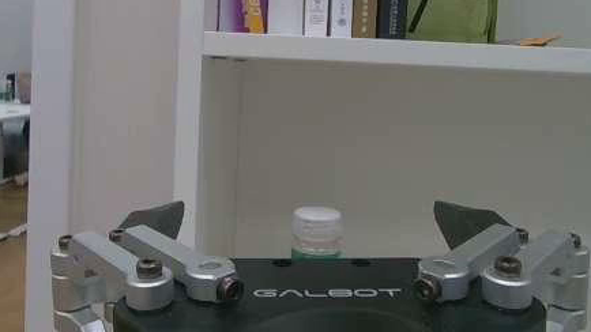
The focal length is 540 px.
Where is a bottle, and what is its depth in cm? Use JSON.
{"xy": [315, 223], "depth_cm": 42.6}
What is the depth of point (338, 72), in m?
0.636
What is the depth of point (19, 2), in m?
4.898
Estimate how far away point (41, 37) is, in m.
0.652
